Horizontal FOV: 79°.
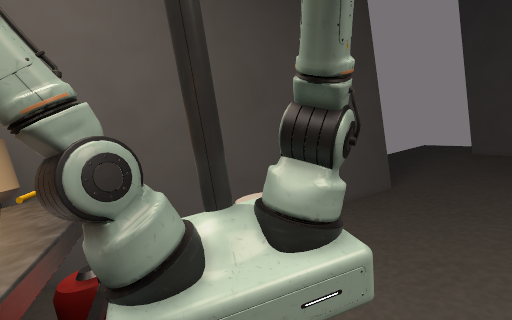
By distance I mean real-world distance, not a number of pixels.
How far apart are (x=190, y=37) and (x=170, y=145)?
237.4 cm

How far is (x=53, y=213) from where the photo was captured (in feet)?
1.325

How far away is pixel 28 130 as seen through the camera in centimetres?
35.1

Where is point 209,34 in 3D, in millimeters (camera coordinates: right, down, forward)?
(-414, -1117, 2775)

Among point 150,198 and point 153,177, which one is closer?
point 150,198

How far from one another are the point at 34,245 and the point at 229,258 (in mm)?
408

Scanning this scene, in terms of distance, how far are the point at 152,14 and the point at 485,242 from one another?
299.1cm

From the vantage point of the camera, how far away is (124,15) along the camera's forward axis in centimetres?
255.3

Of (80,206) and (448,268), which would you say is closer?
(80,206)

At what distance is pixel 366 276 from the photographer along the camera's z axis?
0.462m

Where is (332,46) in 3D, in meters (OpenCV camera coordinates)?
(0.101, -0.150, 0.413)

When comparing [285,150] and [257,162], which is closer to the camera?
[285,150]

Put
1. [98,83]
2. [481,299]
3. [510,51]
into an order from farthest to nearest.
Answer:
[510,51] → [98,83] → [481,299]

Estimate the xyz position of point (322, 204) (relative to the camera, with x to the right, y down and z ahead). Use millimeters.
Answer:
(101, 67, 472)

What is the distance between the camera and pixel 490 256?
72.41 inches

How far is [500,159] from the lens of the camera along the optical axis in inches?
152.92

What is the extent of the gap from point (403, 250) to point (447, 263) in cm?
28.5

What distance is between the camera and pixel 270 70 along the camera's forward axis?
297.5 cm

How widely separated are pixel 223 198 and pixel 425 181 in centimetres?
361.5

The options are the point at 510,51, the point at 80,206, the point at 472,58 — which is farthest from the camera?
the point at 472,58

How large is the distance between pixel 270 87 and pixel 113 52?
1387 mm

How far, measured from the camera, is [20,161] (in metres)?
2.398

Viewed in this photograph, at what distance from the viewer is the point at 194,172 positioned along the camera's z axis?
2817mm
